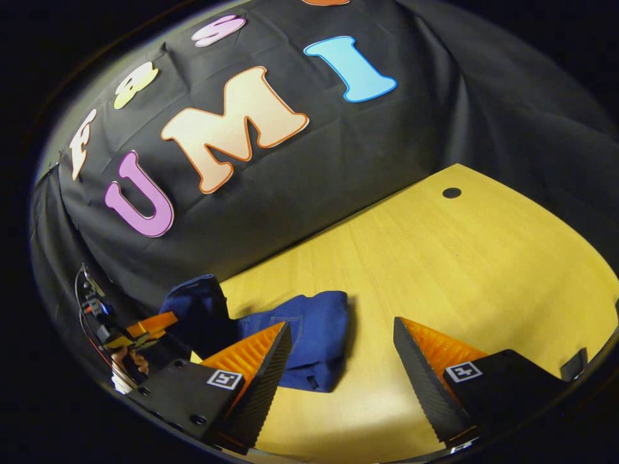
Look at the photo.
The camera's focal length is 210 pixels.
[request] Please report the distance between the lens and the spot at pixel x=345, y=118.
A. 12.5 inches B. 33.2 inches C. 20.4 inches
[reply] C
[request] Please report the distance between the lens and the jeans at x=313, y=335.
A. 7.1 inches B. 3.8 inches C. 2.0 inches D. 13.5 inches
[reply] D
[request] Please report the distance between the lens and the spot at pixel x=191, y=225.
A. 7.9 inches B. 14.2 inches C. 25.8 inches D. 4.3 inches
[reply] C
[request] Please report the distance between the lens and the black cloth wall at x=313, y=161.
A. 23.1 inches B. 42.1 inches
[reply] A
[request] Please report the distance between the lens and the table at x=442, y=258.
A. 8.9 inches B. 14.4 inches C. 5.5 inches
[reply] B
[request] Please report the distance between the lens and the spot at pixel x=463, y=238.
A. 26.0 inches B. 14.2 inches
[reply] B
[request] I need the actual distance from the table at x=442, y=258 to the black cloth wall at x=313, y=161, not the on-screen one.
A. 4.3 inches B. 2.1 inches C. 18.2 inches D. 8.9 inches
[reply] C
